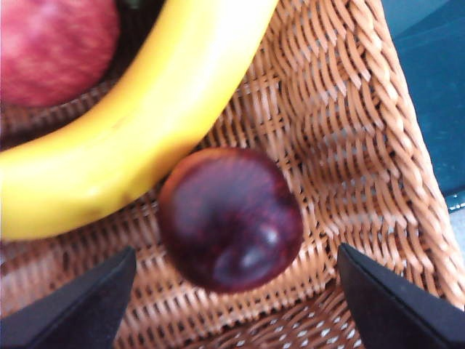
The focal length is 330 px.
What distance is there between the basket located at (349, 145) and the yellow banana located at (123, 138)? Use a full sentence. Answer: The 3D distance between the basket located at (349, 145) and the yellow banana located at (123, 138) comes to 9.7 centimetres.
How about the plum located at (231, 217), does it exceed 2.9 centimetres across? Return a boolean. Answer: true
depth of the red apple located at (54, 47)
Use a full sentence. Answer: From the lens, the red apple located at (54, 47) is about 11.5 centimetres away.
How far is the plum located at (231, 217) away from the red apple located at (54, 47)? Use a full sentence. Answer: A string stretched from the plum located at (231, 217) to the red apple located at (54, 47) would measure 8.5 centimetres.
